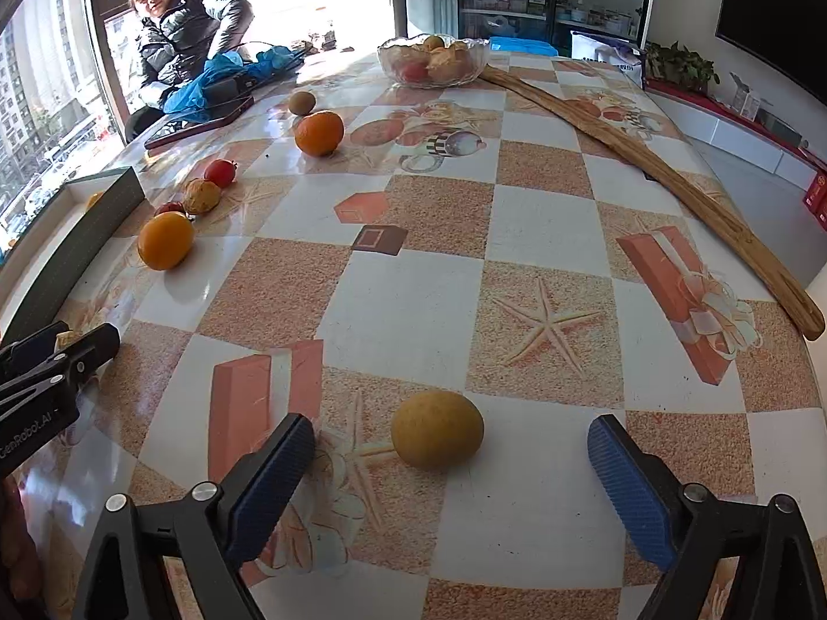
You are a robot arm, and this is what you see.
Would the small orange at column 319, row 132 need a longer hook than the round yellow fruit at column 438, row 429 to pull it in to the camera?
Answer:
Yes
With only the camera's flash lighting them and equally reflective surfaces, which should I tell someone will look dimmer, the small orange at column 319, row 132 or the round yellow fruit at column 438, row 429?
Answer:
The small orange
